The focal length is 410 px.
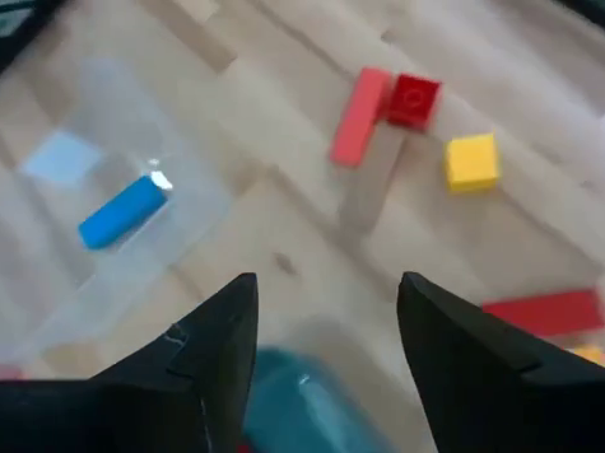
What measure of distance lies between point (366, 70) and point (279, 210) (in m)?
0.126

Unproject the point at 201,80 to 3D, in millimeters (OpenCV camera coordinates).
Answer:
(-90, -130, 367)

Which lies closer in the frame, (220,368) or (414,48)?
(220,368)

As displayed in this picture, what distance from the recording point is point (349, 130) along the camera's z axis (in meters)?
0.309

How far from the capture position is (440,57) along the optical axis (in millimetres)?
316

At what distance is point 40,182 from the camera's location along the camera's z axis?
39.3 centimetres

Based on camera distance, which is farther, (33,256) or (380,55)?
(33,256)

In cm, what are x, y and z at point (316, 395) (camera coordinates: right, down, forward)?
(1.0, 11.9, 29.2)

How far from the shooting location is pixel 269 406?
0.984ft

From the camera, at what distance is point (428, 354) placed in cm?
8.7

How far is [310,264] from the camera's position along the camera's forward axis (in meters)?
0.314

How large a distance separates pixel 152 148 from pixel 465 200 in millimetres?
266

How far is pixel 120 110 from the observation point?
38.4cm

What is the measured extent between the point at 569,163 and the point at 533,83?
6.4 cm

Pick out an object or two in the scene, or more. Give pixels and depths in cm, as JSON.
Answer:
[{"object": "red bar", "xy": [359, 115], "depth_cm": 30.9}, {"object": "yellow cube", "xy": [471, 160], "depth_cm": 26.8}, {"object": "red cube", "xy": [413, 99], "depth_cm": 29.7}]

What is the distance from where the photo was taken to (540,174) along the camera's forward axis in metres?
0.285

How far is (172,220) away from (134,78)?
148mm

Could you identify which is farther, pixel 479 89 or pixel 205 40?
pixel 205 40
